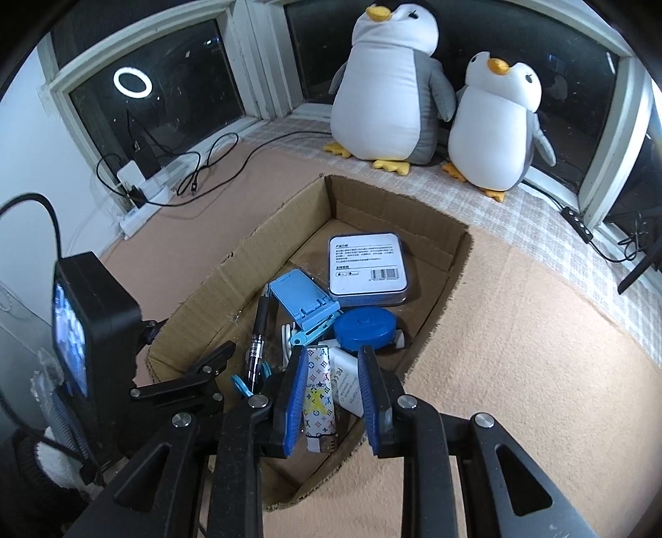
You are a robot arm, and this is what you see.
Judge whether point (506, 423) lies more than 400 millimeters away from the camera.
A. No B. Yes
A. No
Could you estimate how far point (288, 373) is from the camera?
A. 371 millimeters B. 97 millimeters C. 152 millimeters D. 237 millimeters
B. 97 millimeters
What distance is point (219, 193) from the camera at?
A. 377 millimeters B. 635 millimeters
A. 377 millimeters
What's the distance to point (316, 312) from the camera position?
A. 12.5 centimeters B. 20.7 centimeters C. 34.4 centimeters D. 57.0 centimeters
B. 20.7 centimeters
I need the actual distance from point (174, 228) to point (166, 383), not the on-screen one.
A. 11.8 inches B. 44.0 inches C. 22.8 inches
A. 11.8 inches
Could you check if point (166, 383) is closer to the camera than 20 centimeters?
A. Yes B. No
A. Yes
